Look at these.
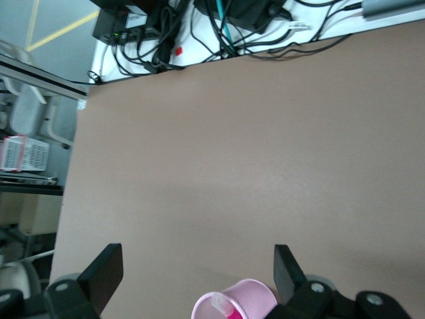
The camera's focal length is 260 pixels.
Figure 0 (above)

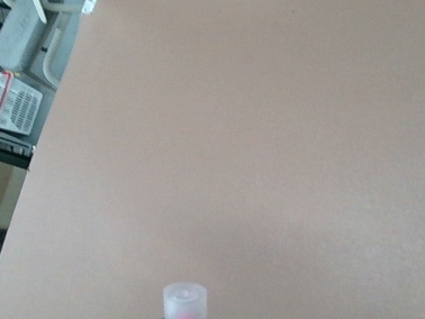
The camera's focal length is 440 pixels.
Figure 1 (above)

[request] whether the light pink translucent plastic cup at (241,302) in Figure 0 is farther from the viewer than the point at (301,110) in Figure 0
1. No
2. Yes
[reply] 1.
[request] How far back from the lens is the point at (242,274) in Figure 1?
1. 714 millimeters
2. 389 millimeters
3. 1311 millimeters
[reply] 2.
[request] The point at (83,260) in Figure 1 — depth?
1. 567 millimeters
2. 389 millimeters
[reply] 1.
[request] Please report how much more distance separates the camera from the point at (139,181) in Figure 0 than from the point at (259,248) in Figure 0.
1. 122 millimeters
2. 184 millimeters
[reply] 2.
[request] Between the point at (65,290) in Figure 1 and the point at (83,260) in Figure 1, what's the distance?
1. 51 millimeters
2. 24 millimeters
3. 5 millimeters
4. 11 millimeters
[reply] 1.
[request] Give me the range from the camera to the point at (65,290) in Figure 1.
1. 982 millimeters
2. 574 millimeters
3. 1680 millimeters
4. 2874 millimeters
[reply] 2.
